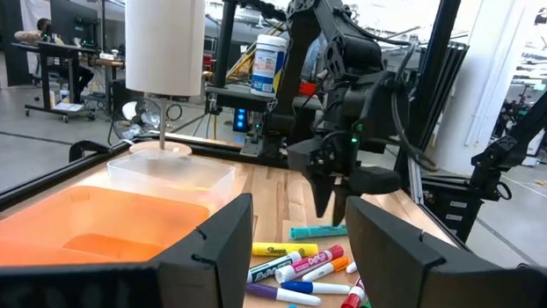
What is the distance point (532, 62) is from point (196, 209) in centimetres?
452.7

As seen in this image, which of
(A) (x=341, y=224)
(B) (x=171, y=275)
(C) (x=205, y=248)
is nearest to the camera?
(B) (x=171, y=275)

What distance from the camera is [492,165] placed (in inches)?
30.59

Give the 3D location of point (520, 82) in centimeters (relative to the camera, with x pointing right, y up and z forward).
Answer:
(304.6, 88.4, 345.3)

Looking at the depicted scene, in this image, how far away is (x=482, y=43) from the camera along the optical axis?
10.229 feet

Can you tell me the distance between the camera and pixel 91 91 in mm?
3845

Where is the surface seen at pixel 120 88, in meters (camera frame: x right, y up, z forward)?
(-1.864, 0.794, 3.467)

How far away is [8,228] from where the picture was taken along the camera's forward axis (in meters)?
0.281

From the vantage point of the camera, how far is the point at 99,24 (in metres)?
3.822

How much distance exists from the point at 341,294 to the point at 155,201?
0.260m

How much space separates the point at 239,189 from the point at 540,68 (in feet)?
14.589

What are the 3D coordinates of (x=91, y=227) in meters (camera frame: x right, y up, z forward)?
(-0.250, -0.101, 0.390)

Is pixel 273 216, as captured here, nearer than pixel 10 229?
No

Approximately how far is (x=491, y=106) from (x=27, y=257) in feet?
13.117

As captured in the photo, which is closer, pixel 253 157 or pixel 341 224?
pixel 341 224

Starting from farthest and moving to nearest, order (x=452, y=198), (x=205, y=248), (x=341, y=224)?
(x=452, y=198)
(x=341, y=224)
(x=205, y=248)

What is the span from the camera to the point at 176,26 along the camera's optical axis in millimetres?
505

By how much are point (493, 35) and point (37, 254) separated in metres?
4.049

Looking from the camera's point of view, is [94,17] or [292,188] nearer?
[292,188]

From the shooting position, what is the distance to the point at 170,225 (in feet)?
1.231

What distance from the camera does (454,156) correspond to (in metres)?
3.462

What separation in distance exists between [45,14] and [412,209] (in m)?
4.676

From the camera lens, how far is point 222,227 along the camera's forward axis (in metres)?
0.077
